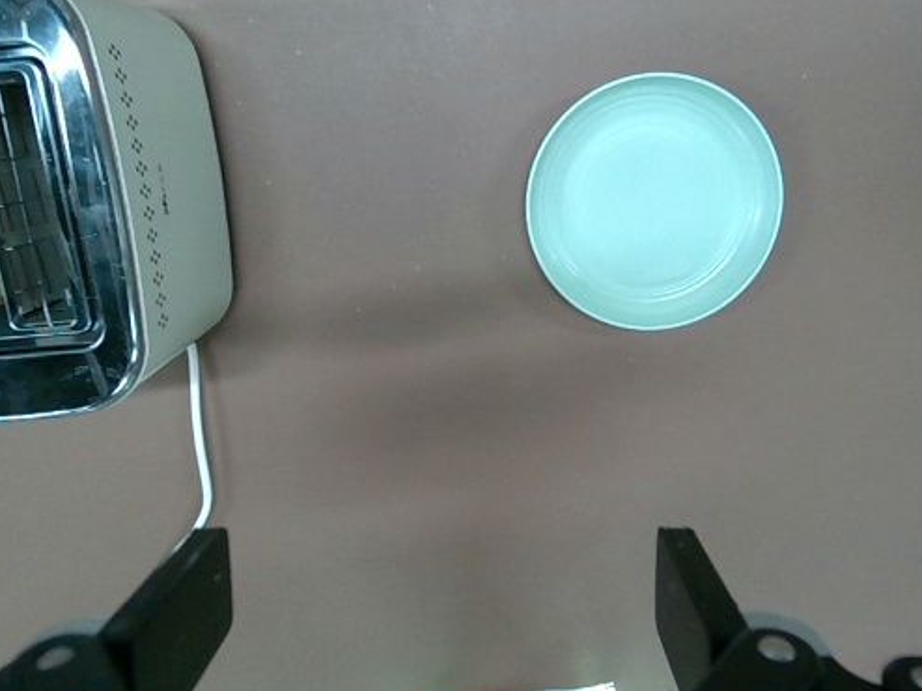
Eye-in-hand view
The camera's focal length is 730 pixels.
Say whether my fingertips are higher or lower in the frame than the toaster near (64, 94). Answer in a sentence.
The fingertips are lower in the frame.
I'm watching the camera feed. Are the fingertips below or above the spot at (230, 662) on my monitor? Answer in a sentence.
The fingertips appear above the spot at (230, 662) in the 2D image.
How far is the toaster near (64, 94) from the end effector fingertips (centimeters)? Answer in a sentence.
The distance from the fingertips to the toaster near (64, 94) is 34.0 cm.
